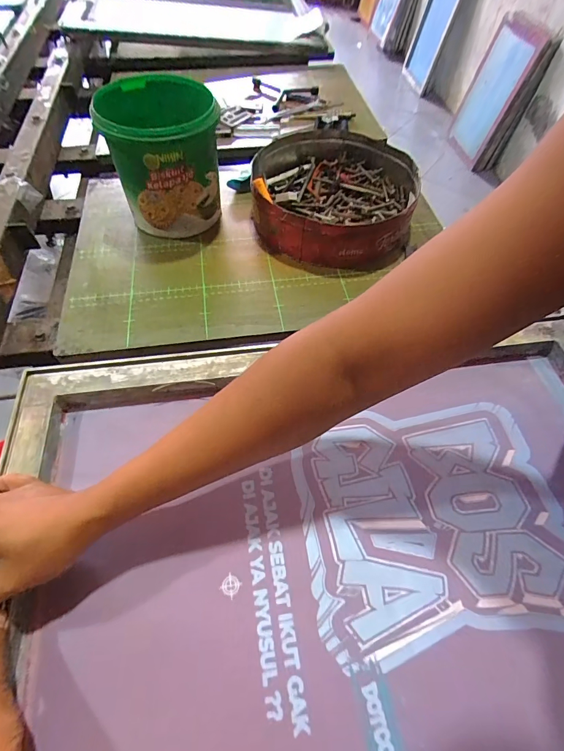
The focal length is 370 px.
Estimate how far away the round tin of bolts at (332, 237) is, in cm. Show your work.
Opposite edges: (251, 195), (419, 195)
Real size ≈ 28.0 cm
Apparent size = 419 − 251 = 168 px
Depth = focal length × real size ÷ apparent size = 370 × 28.0 ÷ 168 = 61.7 cm
